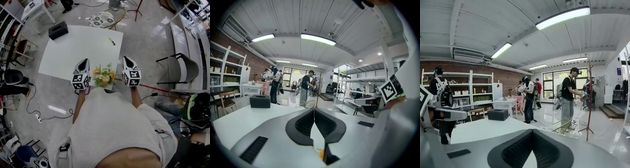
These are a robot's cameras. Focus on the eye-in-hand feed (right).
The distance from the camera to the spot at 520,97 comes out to 11 ft.
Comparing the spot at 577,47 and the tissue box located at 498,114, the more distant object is the spot at 577,47.
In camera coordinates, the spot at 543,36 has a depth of 7 ft.
